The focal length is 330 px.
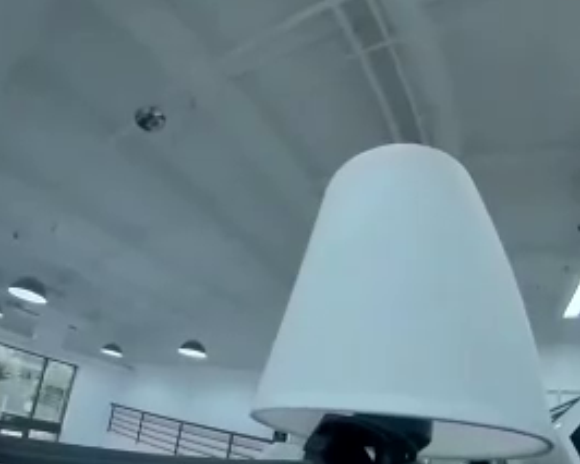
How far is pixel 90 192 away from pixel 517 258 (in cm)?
532.4

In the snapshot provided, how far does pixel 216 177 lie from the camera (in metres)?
3.619

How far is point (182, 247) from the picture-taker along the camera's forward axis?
4503 millimetres

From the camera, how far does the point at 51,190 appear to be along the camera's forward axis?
3.523 metres

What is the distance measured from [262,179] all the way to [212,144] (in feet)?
2.136

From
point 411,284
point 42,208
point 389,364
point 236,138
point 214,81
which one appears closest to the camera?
point 389,364

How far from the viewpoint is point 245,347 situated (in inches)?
235.48

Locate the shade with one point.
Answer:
[408,310]

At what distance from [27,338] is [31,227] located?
3.178 meters

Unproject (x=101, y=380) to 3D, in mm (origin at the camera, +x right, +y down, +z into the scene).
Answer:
(-4006, 3003, 5722)

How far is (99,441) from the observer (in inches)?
200.70

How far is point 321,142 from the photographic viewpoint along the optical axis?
3.212 metres

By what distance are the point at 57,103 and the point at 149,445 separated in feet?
20.148

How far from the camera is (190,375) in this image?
19.621 feet

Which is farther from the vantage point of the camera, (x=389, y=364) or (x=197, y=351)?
(x=197, y=351)

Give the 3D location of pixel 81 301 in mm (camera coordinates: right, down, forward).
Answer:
(-3982, 1155, 5443)

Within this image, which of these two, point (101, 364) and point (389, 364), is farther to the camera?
point (101, 364)

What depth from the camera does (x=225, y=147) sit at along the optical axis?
3.297m
